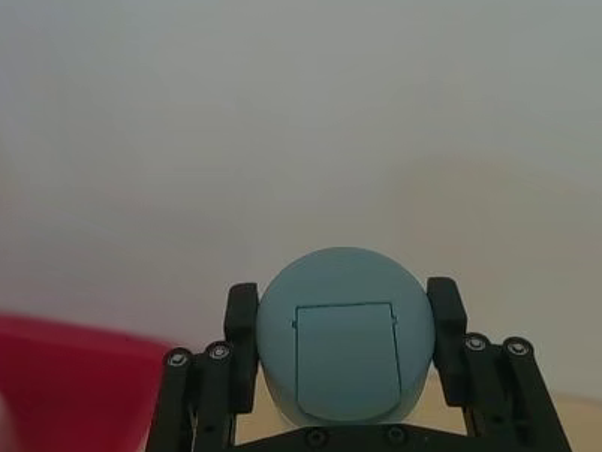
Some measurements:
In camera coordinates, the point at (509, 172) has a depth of 10.3 in.
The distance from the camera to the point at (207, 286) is 14.0 in.
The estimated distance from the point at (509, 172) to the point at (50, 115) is 9.1 in.
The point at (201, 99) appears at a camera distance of 11.0 in.
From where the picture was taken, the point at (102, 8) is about 10.3 in away.
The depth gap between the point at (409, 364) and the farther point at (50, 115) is 5.9 in.
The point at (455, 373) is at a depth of 5.9 in.
